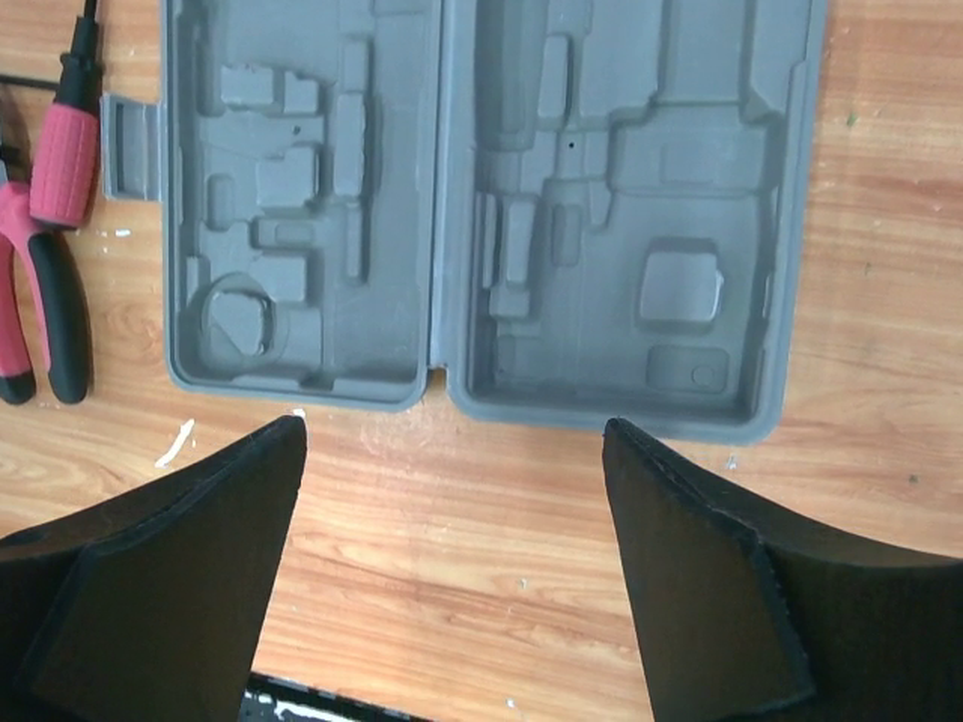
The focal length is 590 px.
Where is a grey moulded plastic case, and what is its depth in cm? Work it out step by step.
Location: (536, 199)
Opposite edges: (104, 158), (802, 224)
Size in pixels = sqrt((802 - 104)**2 + (224 - 158)**2) = 701 px
Actual size ~ 26.6 cm
Depth = focal length * actual size / size in pixels = 590 * 26.6 / 701 = 22.4 cm
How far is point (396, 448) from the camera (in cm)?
26.3
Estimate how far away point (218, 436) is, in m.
0.283
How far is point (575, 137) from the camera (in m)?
0.220
